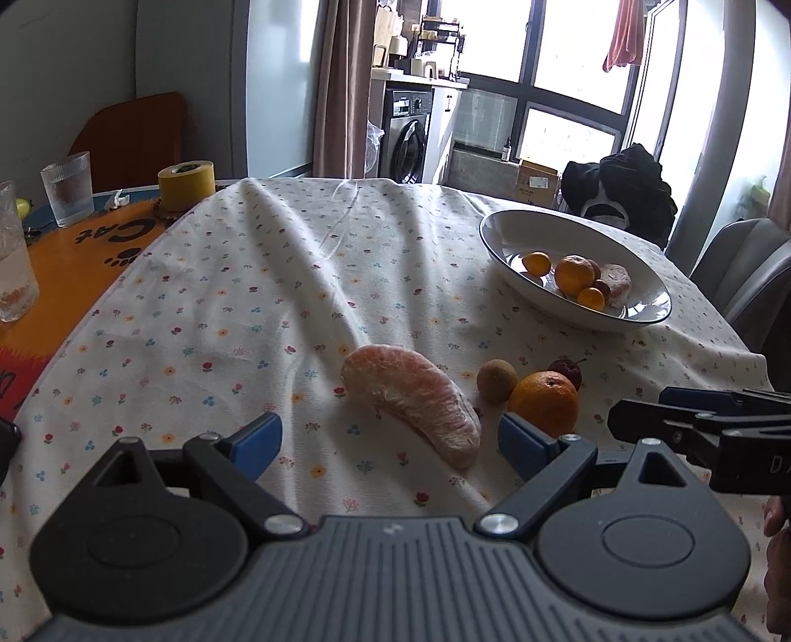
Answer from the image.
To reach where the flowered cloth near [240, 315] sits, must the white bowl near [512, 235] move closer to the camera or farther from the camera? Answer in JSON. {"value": "closer"}
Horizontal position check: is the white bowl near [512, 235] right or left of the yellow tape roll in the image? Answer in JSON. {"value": "right"}
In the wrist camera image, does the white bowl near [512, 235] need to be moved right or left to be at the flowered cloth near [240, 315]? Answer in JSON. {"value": "left"}
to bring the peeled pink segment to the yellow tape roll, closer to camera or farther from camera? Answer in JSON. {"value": "farther"}
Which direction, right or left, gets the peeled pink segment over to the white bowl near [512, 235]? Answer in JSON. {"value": "right"}
